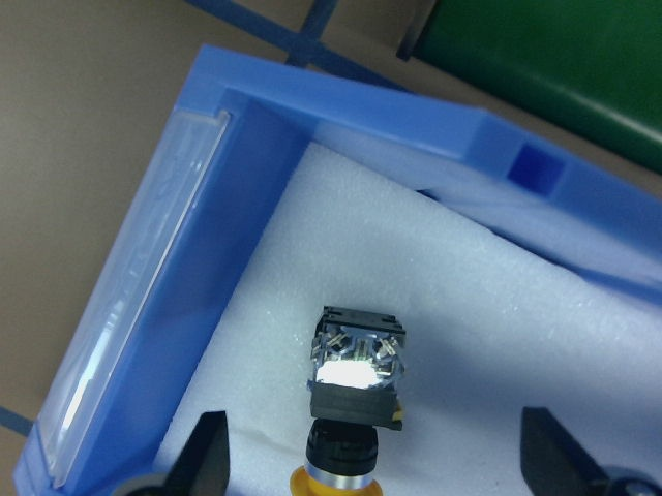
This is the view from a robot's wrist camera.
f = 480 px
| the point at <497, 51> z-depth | 20.2 cm |
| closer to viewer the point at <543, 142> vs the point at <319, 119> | the point at <543, 142> |
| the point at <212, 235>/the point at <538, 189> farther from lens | the point at <212, 235> |
